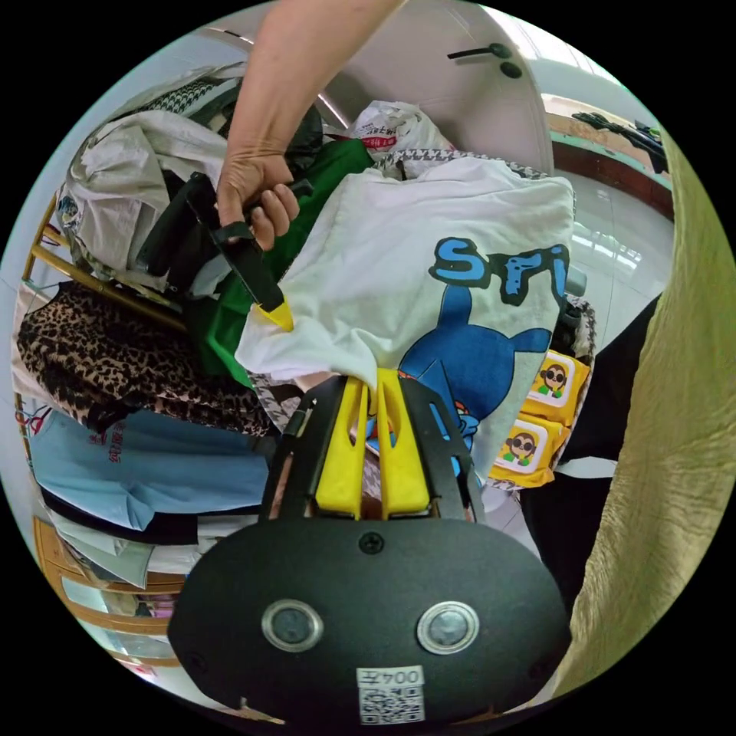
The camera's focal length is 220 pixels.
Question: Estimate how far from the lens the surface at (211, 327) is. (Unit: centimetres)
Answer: approx. 36.6 centimeters

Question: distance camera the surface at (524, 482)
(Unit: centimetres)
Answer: approx. 28.8 centimeters

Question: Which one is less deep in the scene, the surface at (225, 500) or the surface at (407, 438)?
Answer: the surface at (407, 438)

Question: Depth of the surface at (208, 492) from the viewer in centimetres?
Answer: approx. 54.5 centimeters

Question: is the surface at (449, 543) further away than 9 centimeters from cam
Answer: no

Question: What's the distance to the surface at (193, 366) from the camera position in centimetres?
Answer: approx. 48.0 centimeters

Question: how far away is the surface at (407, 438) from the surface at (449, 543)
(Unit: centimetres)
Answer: approx. 4.2 centimeters

